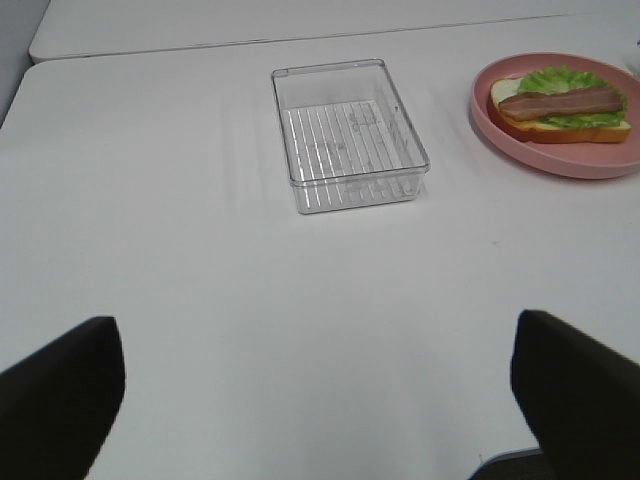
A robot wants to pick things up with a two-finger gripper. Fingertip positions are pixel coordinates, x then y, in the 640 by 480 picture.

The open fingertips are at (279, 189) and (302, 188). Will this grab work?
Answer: No

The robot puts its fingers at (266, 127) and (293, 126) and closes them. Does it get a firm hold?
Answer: Yes

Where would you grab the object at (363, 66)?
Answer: [[270, 146], [295, 143]]

